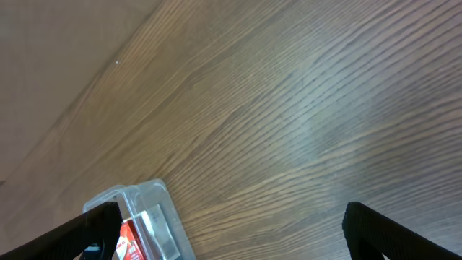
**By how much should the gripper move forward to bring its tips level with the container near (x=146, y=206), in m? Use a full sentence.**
Moving straight along its axis, the tool tip reaches the level of the container near (x=146, y=206) after 0.243m.

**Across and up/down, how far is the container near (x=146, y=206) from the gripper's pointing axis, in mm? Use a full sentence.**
Aligning the claw with the container near (x=146, y=206) in the gripper's own frame takes 146mm left and 223mm down.

